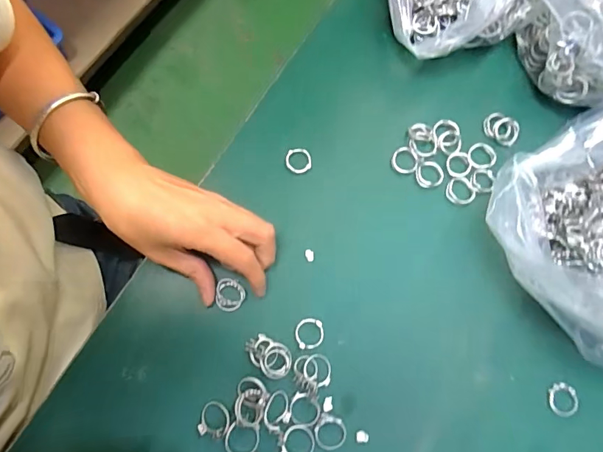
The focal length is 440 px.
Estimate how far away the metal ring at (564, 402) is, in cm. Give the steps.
Edges: (562, 382), (562, 418)
Physical size: about 2.5 cm
Apparent size = 418 - 382 = 36 px
Depth = focal length * physical size / apparent size = 440 * 2.5 / 36 = 30.6 cm
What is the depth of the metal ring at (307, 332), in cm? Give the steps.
Edges: (309, 317), (309, 350)
Physical size: about 2.4 cm
Apparent size = 350 - 317 = 33 px
Depth = focal length * physical size / apparent size = 440 * 2.4 / 33 = 32.0 cm
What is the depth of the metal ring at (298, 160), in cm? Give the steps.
Edges: (284, 161), (312, 161)
Physical size: about 2.3 cm
Apparent size = 312 - 284 = 28 px
Depth = focal length * physical size / apparent size = 440 * 2.3 / 28 = 36.1 cm
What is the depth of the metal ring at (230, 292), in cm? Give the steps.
Edges: (230, 277), (230, 312)
Physical size: about 2.6 cm
Apparent size = 312 - 277 = 35 px
Depth = focal length * physical size / apparent size = 440 * 2.6 / 35 = 32.7 cm
